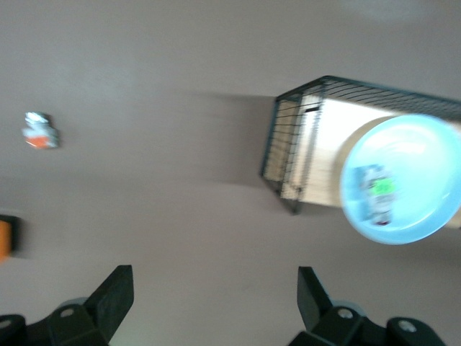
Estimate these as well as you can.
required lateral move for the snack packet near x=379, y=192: right
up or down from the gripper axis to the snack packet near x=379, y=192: up
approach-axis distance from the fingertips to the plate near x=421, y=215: 25.4 cm
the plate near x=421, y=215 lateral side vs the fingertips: right
